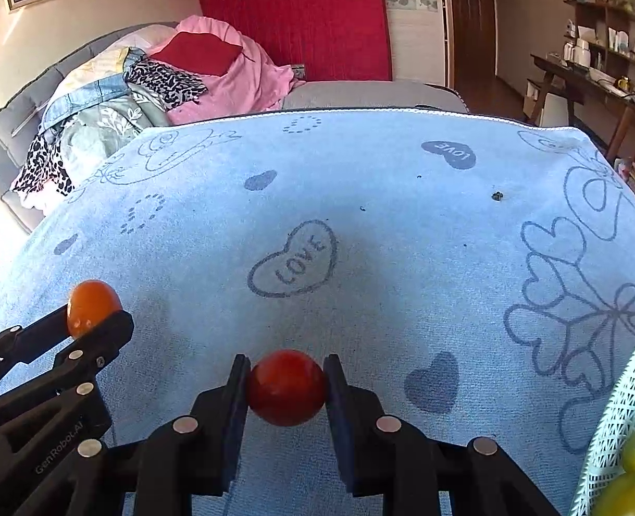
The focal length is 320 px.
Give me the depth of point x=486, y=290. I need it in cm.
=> Depth: 19.4 cm.
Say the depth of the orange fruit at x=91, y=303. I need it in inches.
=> Around 5.5 in.
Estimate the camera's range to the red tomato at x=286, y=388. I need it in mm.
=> Close to 99 mm.
